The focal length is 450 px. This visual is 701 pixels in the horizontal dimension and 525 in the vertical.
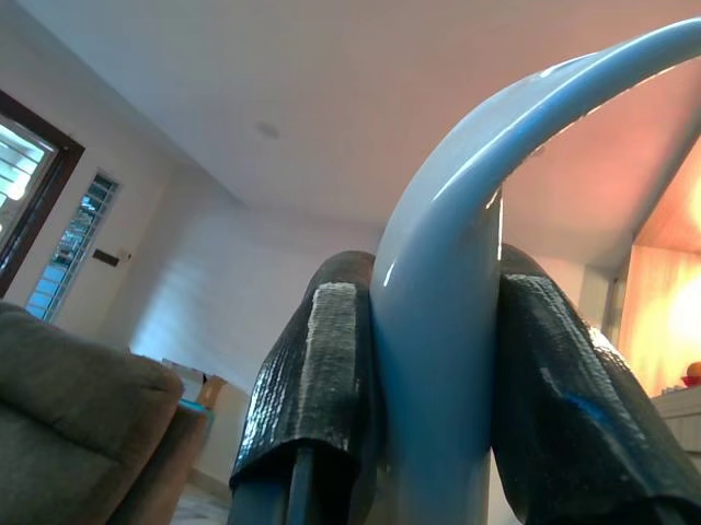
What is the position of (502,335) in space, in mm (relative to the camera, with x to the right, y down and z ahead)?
(22, 12, 66)

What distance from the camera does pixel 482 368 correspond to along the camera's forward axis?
0.067m

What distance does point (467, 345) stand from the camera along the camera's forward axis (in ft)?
0.216

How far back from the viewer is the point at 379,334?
0.219 feet

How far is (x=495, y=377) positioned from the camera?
0.222 ft

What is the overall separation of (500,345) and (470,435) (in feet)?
0.061

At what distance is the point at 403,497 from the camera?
7.5 cm

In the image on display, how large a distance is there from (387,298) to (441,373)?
15 millimetres

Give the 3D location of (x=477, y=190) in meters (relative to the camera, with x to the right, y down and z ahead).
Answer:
(0.018, -0.009, 0.065)

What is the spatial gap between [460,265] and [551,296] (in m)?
0.018

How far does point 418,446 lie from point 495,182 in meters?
0.044

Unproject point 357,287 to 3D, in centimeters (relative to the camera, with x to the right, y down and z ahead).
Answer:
(0.1, 0.5, 7.1)

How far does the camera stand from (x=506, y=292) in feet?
0.228

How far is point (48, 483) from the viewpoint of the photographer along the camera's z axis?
80.9cm

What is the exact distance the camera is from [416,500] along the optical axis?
7.5 cm

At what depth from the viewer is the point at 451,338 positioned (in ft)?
0.215
